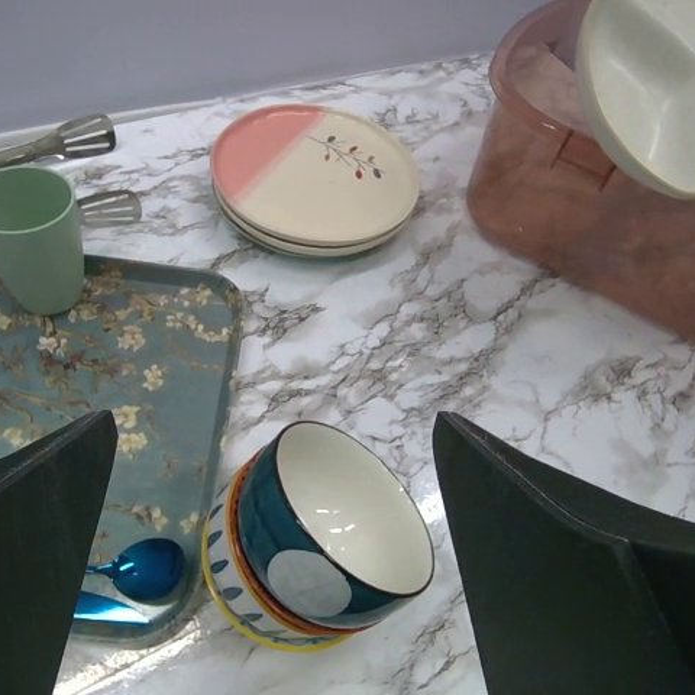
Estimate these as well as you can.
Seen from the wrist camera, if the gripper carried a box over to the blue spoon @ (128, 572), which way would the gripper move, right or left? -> left
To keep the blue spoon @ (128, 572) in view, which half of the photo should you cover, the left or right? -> right
